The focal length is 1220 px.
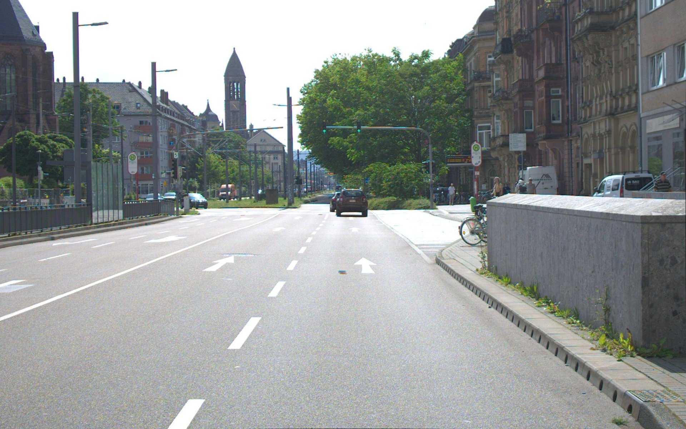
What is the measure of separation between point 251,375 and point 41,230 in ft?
109

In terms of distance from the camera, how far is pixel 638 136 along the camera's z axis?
59.7m

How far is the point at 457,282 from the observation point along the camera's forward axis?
21.2m

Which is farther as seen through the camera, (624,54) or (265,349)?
(624,54)

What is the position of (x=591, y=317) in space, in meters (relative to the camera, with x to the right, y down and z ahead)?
(2.69, 1.14, 13.11)

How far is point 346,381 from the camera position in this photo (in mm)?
9997

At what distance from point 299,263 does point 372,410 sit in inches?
668

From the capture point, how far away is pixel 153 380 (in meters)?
9.94

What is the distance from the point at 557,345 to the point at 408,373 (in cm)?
213

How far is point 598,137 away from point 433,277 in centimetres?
4868

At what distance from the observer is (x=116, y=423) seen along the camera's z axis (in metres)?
8.10

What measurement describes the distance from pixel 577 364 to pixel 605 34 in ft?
171

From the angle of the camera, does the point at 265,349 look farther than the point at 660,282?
Yes

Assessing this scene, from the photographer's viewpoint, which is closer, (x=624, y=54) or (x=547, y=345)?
(x=547, y=345)

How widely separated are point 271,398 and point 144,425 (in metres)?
1.33

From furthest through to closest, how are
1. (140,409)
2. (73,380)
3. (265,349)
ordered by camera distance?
(265,349) → (73,380) → (140,409)

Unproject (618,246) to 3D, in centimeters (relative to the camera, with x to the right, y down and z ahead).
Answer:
(268, 35, 1184)

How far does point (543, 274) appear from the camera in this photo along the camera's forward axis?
16.4m

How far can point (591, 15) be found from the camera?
6324 cm

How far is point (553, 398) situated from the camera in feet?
30.1

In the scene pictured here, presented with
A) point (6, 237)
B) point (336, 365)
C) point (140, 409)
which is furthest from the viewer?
point (6, 237)

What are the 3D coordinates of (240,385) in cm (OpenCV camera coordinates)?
(-80, 139, 975)

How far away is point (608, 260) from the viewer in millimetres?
12258
